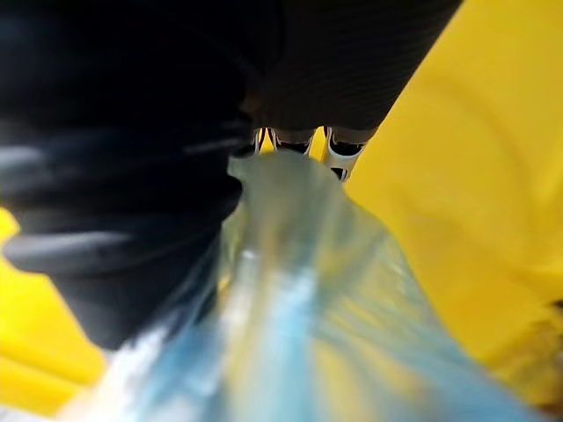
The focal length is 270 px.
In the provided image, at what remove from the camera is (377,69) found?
0.200 feet

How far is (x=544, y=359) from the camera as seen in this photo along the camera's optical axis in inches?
7.42

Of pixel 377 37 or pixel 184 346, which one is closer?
pixel 377 37

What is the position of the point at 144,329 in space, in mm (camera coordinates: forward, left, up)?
(63, 31, -25)

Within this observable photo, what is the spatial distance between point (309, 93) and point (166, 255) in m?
0.051

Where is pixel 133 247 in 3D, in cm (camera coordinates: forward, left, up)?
(4.9, 2.6, -0.5)

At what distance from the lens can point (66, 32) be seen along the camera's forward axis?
3.3cm

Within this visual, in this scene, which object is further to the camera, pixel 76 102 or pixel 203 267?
pixel 203 267

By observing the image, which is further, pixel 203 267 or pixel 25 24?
pixel 203 267

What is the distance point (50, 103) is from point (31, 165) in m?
0.011

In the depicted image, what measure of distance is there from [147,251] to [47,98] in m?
0.028

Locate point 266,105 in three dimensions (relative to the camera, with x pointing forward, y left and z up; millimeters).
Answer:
(70, 2, 31)

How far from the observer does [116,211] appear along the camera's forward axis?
0.160 feet

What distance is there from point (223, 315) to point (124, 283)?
0.226 feet

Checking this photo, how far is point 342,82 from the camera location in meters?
0.063

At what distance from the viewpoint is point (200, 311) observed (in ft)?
0.251

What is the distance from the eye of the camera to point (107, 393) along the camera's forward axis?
0.066 meters

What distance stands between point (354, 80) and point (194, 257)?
2.20 inches

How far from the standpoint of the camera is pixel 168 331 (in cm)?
7.0

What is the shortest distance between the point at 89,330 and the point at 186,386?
0.038 metres

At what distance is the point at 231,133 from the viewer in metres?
0.056
